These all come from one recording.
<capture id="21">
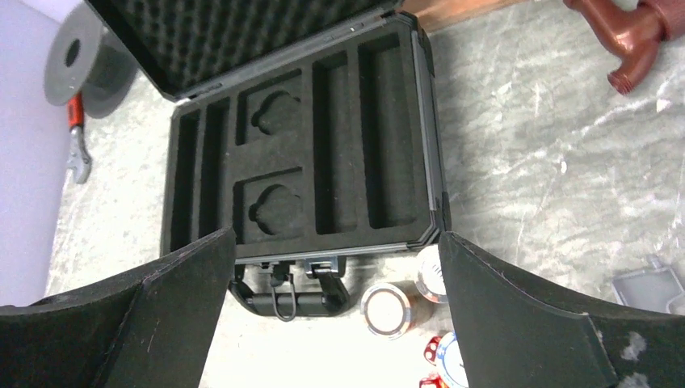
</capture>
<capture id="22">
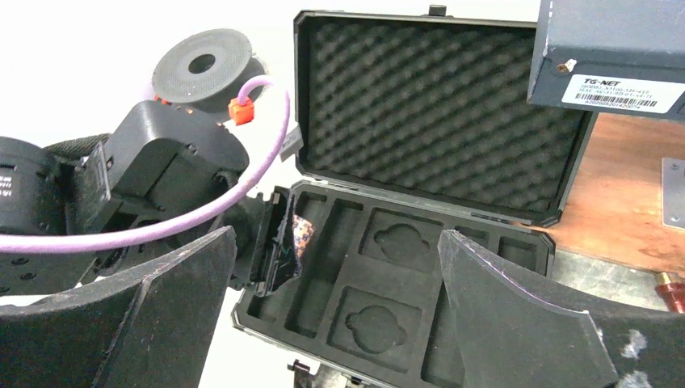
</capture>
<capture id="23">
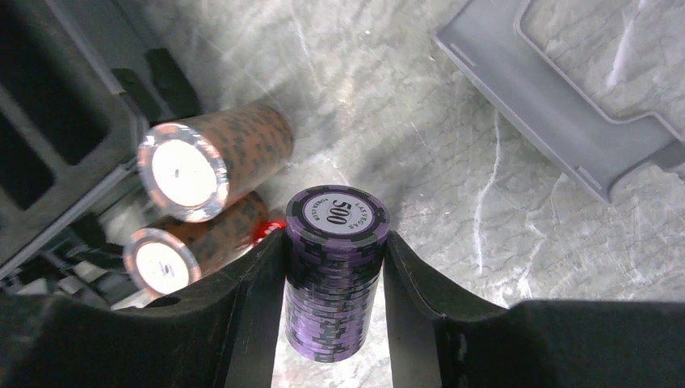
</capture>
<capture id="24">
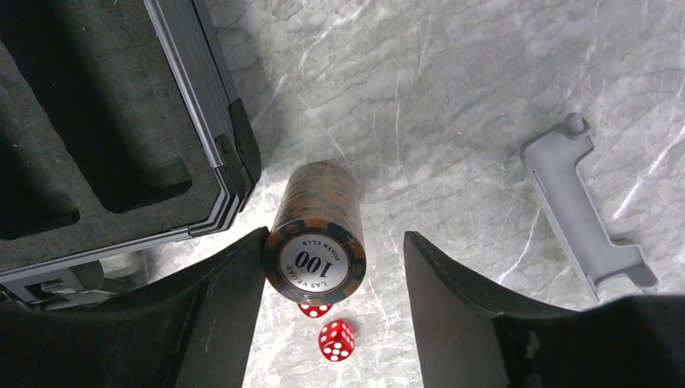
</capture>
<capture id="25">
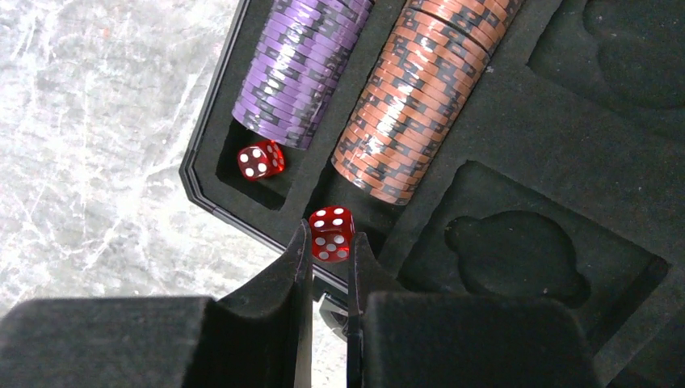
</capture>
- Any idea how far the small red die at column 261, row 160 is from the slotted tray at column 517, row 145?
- It comes to 11.6 centimetres.
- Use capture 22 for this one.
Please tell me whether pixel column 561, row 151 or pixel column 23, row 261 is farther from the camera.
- It would be pixel column 561, row 151.
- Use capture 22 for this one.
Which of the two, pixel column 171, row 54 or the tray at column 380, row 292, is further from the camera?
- Pixel column 171, row 54 is further.
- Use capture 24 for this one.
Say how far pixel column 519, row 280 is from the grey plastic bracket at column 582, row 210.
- About 5.6 centimetres, straight-line.
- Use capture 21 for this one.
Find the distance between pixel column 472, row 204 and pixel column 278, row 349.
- Somewhere around 25.0 centimetres.
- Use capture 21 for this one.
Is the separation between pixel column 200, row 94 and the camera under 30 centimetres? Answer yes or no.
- no
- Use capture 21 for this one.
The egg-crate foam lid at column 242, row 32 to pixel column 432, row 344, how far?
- About 36.7 centimetres.
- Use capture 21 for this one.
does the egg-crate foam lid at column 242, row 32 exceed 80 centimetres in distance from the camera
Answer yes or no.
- no
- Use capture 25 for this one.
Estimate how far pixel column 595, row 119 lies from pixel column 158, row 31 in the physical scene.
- Roughly 24.6 centimetres in a straight line.
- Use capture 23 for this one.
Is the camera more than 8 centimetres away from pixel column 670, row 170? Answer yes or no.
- yes
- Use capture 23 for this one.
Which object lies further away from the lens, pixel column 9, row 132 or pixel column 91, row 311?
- That's pixel column 9, row 132.
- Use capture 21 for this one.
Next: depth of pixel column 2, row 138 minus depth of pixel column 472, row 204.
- by 36.4 centimetres
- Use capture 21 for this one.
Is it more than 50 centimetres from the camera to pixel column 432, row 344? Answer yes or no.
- no
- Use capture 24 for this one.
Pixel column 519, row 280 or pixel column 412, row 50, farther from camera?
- Pixel column 519, row 280 is the farther one.
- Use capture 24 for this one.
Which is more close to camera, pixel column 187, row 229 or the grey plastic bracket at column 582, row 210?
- Pixel column 187, row 229 is closest.
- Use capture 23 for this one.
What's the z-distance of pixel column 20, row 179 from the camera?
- Depth: 19.9 centimetres.
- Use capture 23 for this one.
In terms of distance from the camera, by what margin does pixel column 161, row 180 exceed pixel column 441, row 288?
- The gap is 5.4 centimetres.
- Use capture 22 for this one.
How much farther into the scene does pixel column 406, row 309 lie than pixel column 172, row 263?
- The gap is 28.8 centimetres.
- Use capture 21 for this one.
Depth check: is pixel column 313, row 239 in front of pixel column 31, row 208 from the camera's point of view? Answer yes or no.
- yes
